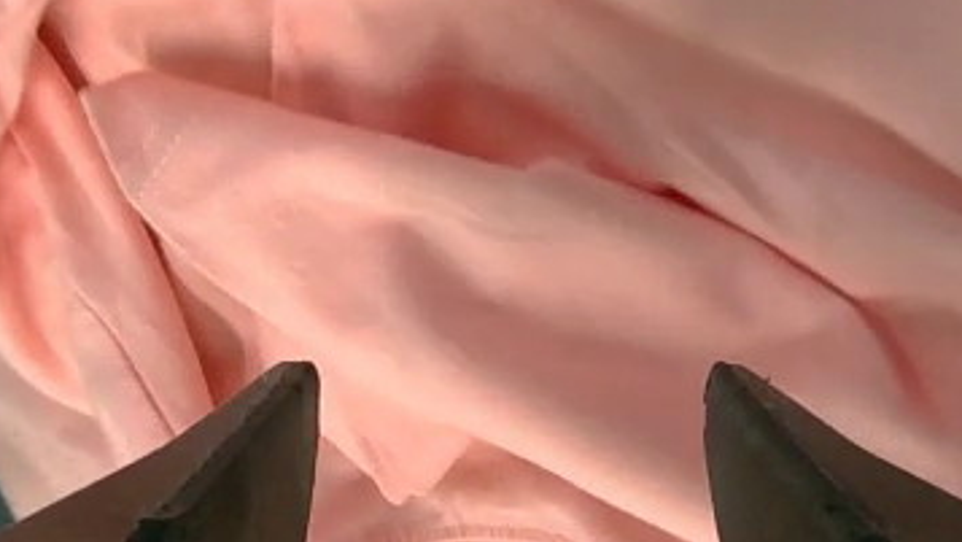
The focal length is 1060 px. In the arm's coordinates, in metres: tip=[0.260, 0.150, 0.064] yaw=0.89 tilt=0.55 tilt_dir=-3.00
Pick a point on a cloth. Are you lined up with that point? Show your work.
Cloth: pixel (494, 6)
Where the gripper would land: (588, 285)
Gap right in the picture ≈ -0.021 m
Gap up in the picture ≈ 0.041 m
Picture right, in the arm's axes = (cos(yaw), sin(yaw)) = (cos(0.89), sin(0.89)) = (0.629, 0.777)
Picture up, in the arm's axes = (-sin(yaw), cos(yaw)) = (-0.777, 0.629)
Move = gap right × picture right + gap up × picture up = -0.021 × (0.629, 0.777) + 0.041 × (-0.777, 0.629) = (-0.045, 0.009) m
Target = tip + move = (0.260, 0.150) + (-0.045, 0.009) = (0.215, 0.159) m
Length of the move = √((-0.045)² + 0.009²) = 0.046 m
Lined up (within 0.02 m)? 0.046 ≥ 0.02, so no
